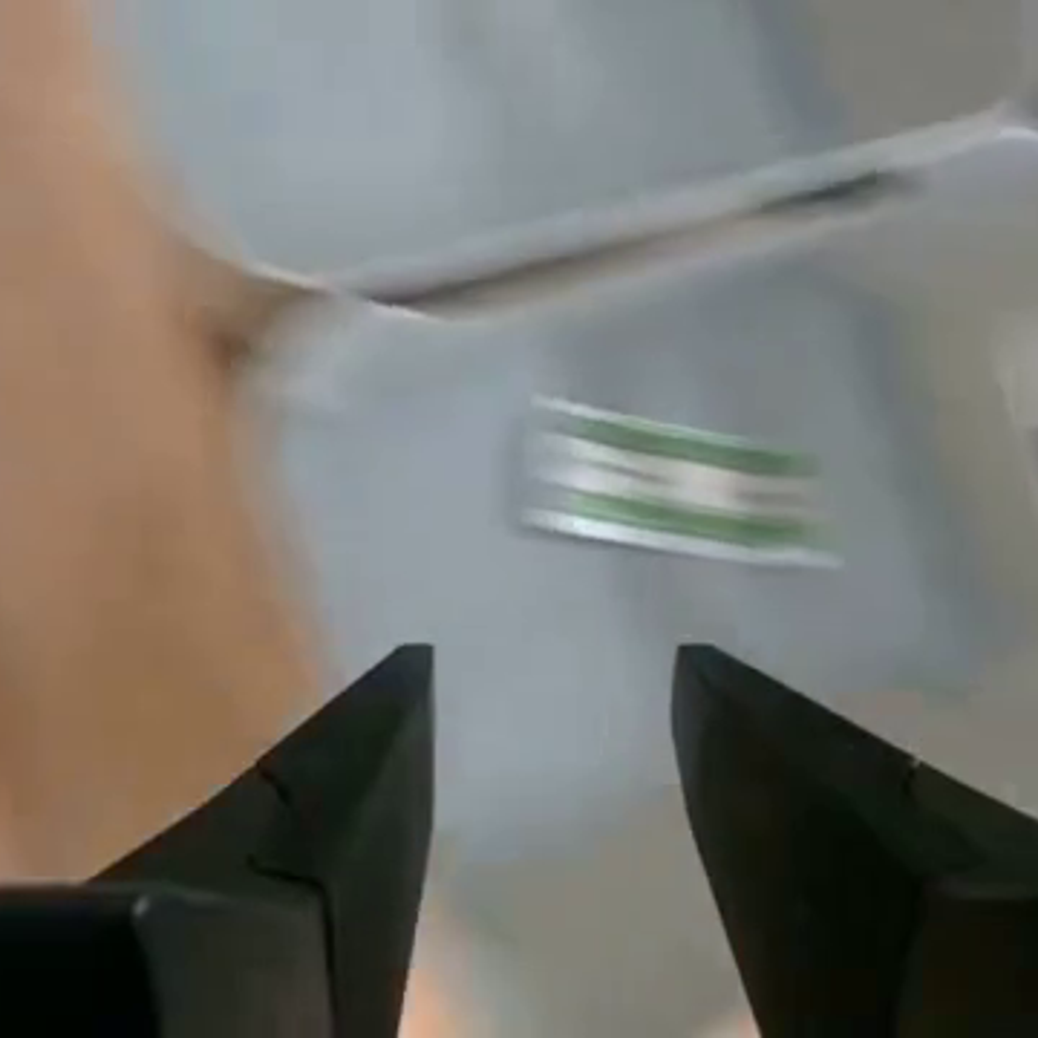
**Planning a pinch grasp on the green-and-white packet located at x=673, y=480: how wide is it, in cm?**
3.4 centimetres

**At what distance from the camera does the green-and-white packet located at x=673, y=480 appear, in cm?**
24.8 centimetres

